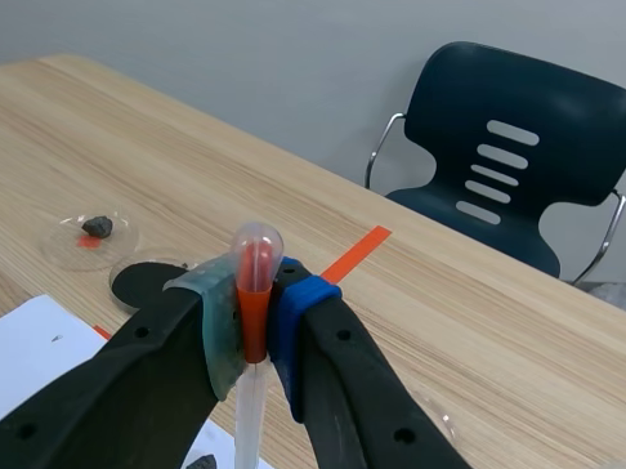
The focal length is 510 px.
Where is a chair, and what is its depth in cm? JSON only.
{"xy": [513, 151], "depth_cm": 108.4}
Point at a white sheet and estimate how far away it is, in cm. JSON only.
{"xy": [1, 396], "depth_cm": 36.4}
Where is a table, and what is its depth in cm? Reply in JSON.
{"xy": [504, 331], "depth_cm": 49.4}
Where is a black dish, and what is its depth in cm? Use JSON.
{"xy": [139, 282], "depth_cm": 46.7}
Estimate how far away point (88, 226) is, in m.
0.499
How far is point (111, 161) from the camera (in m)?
0.625
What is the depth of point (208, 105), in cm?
123.1
